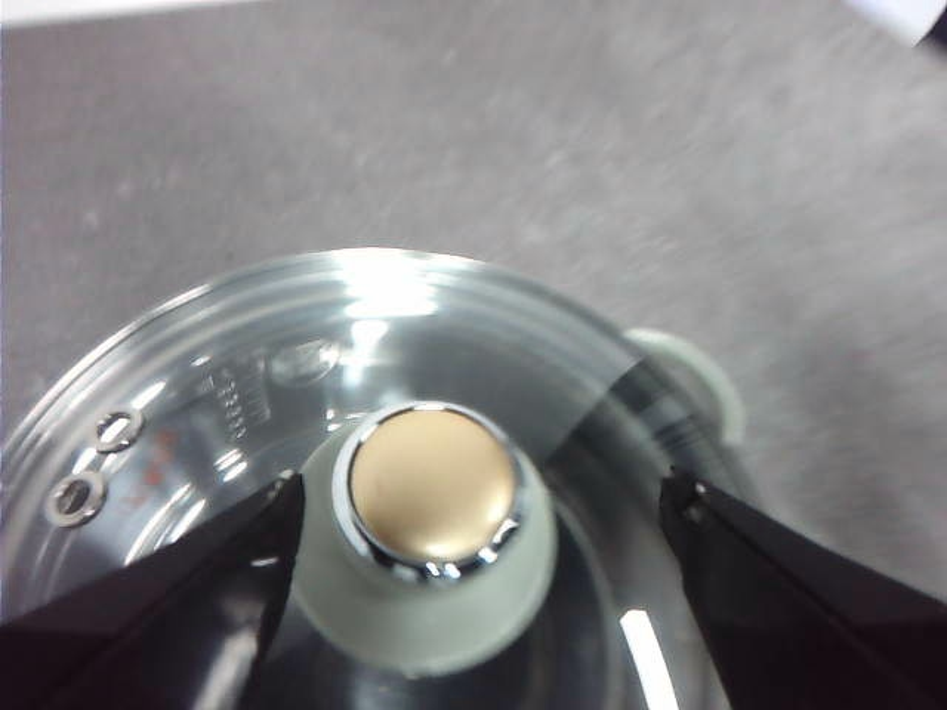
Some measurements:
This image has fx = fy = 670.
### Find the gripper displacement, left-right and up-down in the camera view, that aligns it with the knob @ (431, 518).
left 0.5 inches, then down 0.7 inches

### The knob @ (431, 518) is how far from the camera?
approximately 6.1 inches

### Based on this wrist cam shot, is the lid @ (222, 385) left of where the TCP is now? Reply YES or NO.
YES

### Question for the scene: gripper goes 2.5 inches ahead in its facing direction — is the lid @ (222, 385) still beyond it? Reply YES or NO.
YES

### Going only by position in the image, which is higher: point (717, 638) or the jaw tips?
the jaw tips

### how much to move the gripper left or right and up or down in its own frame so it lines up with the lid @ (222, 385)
left 3.7 inches, then down 0.9 inches

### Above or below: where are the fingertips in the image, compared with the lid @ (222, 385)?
below

